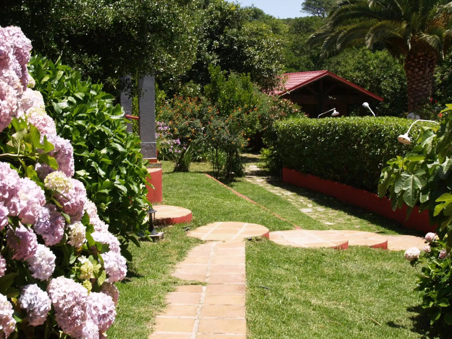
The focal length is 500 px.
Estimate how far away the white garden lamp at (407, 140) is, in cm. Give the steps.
Endpoints: (400, 142), (432, 120)
Physical size ≈ 34.4 cm
Size in pixels = √((432 - 400)² + (142 - 120)²) = 39 px
Distance = focal length × physical size / size in pixels = 500 × 34.4 / 39 = 441.0 cm
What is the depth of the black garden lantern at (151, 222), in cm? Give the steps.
Endpoints: (150, 206), (154, 234)
Physical size ≈ 37.6 cm
Size in pixels = √((154 - 150)² + (234 - 206)²) = 28 px
Distance = focal length × physical size / size in pixels = 500 × 37.6 / 28 = 671.4 cm
